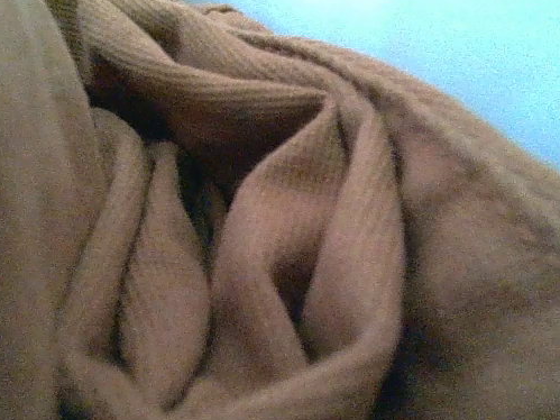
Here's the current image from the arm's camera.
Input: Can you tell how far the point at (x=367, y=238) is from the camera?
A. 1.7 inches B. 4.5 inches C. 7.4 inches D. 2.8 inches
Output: D
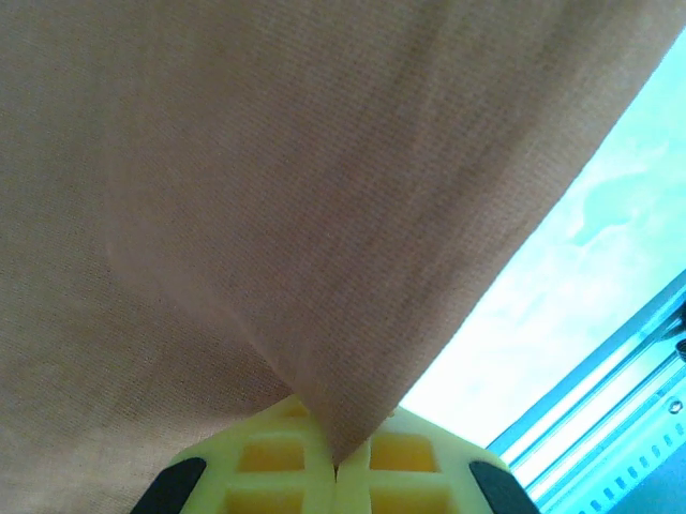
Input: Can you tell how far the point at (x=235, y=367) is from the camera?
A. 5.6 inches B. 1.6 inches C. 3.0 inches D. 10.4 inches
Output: A
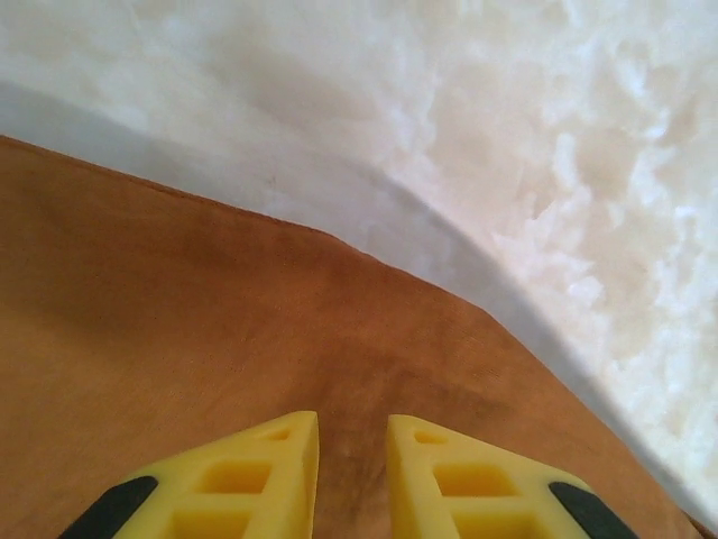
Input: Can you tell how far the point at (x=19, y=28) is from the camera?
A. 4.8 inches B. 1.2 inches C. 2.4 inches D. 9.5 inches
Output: A
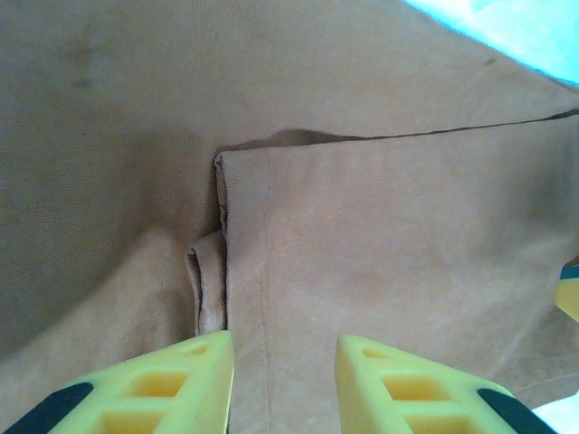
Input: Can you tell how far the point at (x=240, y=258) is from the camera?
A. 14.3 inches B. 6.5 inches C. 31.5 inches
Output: B
